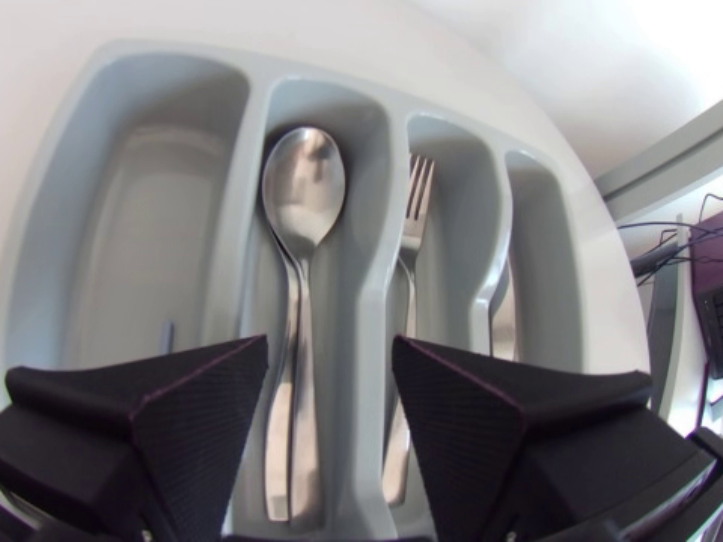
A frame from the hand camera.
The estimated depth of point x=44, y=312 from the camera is 9.2 cm.
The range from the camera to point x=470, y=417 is 6.4 cm.
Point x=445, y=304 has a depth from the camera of 18.5 cm.
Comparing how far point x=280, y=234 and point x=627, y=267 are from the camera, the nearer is point x=280, y=234.
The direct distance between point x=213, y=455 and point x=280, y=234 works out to 10.9 cm.
